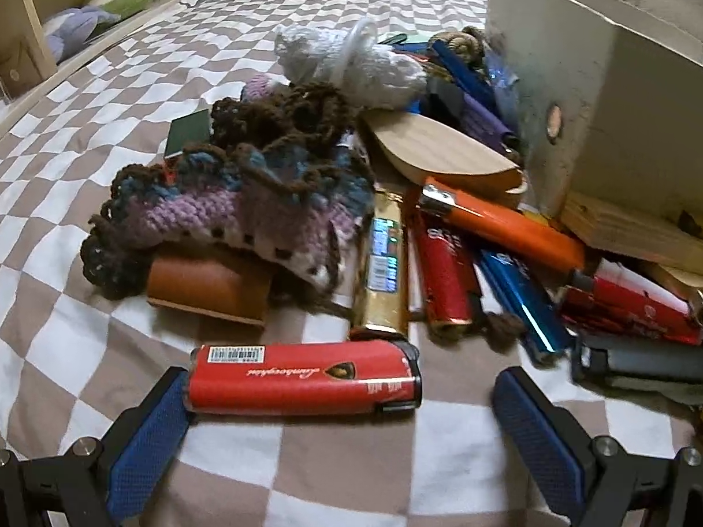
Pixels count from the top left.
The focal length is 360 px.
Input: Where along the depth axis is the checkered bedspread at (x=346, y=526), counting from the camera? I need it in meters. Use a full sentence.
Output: From the lens, the checkered bedspread at (x=346, y=526) is about 0.081 m away.
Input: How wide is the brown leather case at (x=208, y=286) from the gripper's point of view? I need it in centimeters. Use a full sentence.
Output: To grasp the brown leather case at (x=208, y=286), the gripper must open about 2.4 cm.
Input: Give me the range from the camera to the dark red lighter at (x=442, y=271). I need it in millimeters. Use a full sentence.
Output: Looking through the camera, the dark red lighter at (x=442, y=271) is about 132 mm away.
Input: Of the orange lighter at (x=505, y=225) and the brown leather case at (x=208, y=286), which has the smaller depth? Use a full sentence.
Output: In the comparison between the orange lighter at (x=505, y=225) and the brown leather case at (x=208, y=286), the closer to the camera is the brown leather case.
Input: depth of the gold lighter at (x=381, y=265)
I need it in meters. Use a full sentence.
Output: The distance from the camera to the gold lighter at (x=381, y=265) is 0.128 m.
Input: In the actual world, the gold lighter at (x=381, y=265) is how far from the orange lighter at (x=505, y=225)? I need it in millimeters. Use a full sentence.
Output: The estimated distance from the orange lighter at (x=505, y=225) to the gold lighter at (x=381, y=265) is 59 mm.
